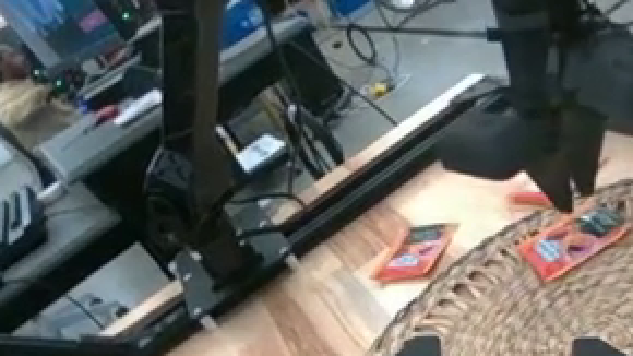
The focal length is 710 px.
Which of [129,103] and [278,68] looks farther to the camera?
[129,103]

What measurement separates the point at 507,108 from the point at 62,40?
1163mm

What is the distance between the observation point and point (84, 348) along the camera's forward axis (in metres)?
0.748

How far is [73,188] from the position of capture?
133.6cm

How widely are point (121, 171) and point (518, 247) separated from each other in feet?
2.333

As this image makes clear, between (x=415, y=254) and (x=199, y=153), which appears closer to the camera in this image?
(x=415, y=254)

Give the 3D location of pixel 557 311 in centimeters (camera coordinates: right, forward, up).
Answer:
(16.5, 46.4, -9.1)

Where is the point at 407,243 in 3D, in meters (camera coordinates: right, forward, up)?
(0.088, 0.679, -0.063)

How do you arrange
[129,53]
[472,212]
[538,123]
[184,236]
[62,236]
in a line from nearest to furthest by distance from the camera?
[538,123]
[472,212]
[184,236]
[62,236]
[129,53]

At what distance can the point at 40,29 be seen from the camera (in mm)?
1463

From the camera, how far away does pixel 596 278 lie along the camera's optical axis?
470 millimetres

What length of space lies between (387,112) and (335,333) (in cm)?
315.0

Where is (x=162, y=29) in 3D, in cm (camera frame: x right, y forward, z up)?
(-11.8, 60.3, 11.6)

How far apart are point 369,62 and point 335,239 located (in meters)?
4.258

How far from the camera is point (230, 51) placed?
4.016 ft

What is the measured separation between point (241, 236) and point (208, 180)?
99 mm

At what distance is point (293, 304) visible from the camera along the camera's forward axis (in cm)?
70.5

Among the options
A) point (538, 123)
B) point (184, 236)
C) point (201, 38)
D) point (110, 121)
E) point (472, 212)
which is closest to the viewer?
point (538, 123)

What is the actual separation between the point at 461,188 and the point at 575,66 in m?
0.287

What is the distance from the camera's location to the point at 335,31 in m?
5.764

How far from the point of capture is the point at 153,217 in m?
0.757

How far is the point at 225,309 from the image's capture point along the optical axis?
77.2 centimetres

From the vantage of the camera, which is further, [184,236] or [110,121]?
[110,121]
